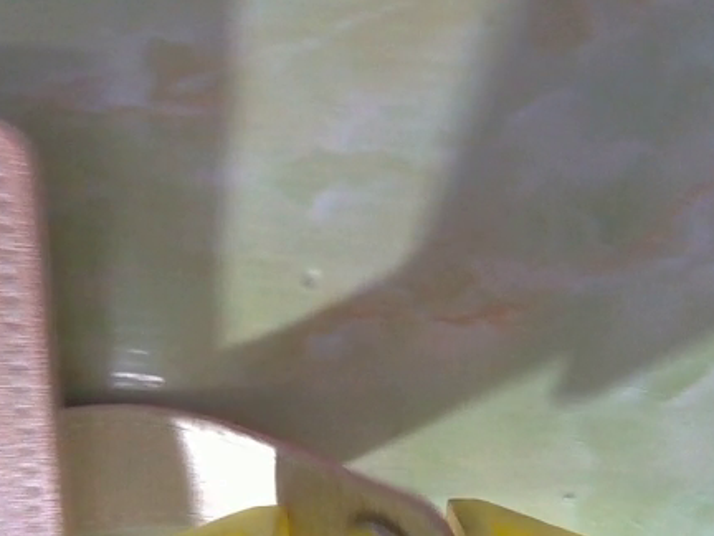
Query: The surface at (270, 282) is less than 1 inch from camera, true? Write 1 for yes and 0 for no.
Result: 0
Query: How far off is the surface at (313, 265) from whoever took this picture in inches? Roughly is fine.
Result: Depth: 4 inches.
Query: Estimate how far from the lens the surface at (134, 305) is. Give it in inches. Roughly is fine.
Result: It's 4 inches away.
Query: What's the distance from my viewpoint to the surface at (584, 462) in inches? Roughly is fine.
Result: It's roughly 4 inches from the lens.
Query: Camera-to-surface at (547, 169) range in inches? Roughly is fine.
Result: Its depth is about 3 inches.
